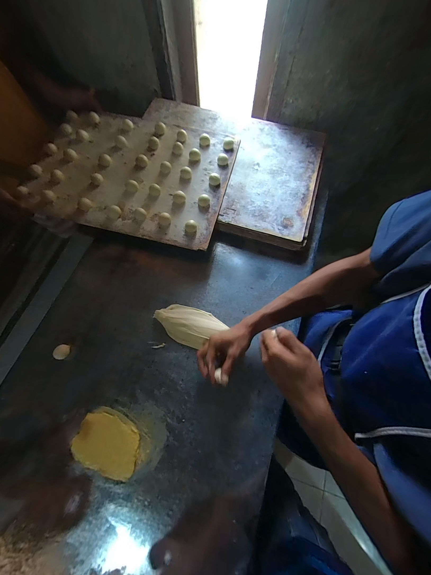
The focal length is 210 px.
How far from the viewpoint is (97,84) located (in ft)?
2.701

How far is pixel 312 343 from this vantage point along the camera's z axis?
49.3 centimetres

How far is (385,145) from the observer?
68.8 centimetres

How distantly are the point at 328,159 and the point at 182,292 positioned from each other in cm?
71.2

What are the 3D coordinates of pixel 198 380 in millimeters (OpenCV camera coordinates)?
(-39, 218, 480)

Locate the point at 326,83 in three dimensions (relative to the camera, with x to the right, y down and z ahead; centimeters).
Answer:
(32.4, -59.6, 60.0)

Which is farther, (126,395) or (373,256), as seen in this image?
(126,395)

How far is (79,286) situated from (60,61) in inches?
35.58

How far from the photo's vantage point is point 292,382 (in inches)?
11.85

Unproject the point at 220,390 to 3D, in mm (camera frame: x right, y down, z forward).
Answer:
(12, 238, 476)

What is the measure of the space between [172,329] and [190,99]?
948 mm

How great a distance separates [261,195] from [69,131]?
0.683 meters

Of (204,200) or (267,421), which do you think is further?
(204,200)

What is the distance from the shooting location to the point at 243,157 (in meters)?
0.649

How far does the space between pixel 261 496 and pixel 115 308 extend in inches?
20.70

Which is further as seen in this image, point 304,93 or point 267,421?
point 304,93

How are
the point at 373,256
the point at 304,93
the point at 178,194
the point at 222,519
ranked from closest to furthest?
1. the point at 373,256
2. the point at 222,519
3. the point at 178,194
4. the point at 304,93

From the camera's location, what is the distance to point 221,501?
1.350ft

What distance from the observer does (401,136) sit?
65.8 cm

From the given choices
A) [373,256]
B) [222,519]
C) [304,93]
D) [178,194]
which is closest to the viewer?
[373,256]

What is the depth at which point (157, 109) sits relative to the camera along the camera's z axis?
2.439ft

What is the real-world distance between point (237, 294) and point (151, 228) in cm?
29.4

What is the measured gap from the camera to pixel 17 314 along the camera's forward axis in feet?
4.962
